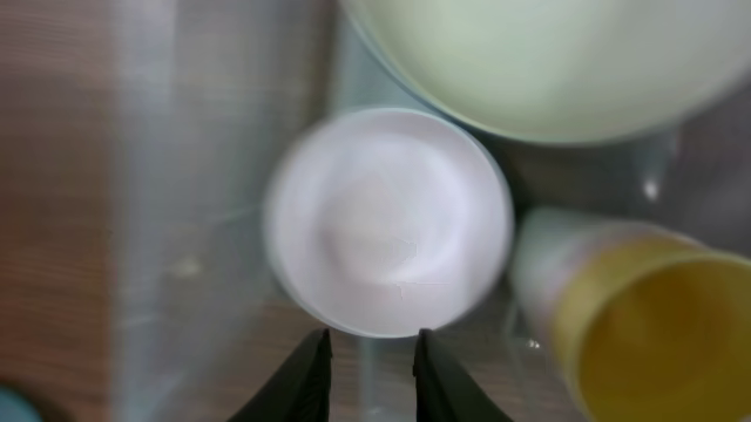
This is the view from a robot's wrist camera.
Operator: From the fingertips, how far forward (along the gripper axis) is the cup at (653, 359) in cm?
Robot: 3.8
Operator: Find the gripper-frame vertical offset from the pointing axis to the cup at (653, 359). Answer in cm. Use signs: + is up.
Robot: -4.7
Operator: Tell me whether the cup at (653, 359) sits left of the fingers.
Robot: No.
